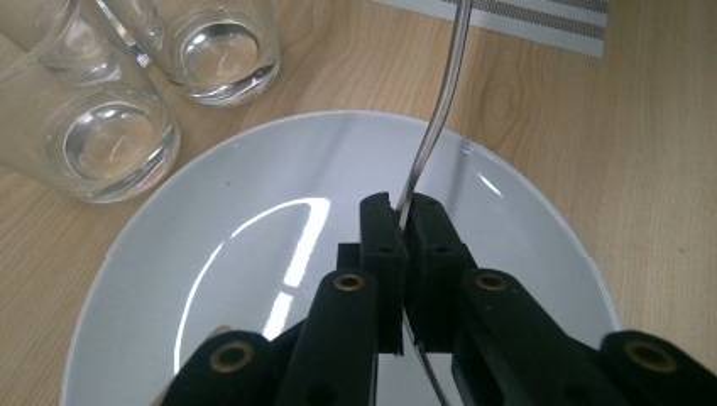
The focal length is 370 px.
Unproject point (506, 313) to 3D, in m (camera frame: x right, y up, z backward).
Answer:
(0.025, -0.019, -0.062)

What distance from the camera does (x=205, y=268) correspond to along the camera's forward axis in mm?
160

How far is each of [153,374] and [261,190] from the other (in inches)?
3.35

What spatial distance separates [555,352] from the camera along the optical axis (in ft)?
0.17

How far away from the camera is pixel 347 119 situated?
169mm

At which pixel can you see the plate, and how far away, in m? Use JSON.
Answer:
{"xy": [210, 210], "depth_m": 0.162}

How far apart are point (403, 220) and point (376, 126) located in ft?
0.25

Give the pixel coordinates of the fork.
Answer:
(440,109)

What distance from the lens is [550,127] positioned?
0.20 m

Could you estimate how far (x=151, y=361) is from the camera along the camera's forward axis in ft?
0.47

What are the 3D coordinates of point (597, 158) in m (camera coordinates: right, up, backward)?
(0.124, 0.024, -0.189)

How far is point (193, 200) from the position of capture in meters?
0.16

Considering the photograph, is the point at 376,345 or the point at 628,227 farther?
the point at 628,227

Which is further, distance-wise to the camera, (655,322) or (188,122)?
(188,122)

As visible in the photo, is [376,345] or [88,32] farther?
[88,32]

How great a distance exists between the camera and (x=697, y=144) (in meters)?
0.19

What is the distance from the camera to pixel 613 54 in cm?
21.4

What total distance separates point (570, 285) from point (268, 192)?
13.4cm

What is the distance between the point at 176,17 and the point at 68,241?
0.381 ft
